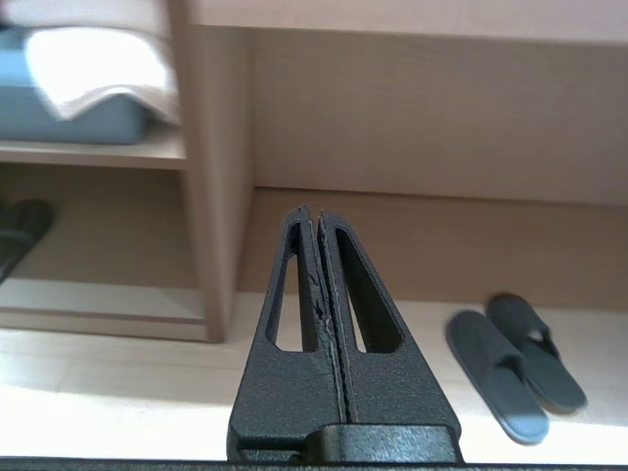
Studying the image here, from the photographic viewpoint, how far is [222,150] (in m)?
0.646

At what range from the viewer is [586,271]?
1.061 metres

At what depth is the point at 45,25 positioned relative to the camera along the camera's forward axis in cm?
55.8

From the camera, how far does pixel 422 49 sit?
0.969 meters

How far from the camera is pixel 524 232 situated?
114.8 cm

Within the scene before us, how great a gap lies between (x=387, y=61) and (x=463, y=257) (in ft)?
1.654

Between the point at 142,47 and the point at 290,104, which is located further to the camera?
the point at 290,104

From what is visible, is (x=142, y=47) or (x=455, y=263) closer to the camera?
(x=142, y=47)

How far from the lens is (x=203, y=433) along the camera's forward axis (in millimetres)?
710

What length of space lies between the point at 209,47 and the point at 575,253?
1.023m

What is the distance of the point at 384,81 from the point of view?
3.349 ft

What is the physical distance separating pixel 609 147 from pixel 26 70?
1.290 metres

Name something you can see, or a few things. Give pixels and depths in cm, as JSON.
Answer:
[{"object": "slippers", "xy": [505, 366], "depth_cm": 83.2}]

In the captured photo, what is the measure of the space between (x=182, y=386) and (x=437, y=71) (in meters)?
0.884

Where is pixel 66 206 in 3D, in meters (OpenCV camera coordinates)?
(-0.613, -0.072, 0.994)

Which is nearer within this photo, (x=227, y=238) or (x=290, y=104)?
(x=227, y=238)

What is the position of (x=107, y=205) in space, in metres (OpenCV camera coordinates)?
(-0.515, -0.076, 1.009)

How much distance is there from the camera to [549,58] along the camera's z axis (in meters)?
0.989
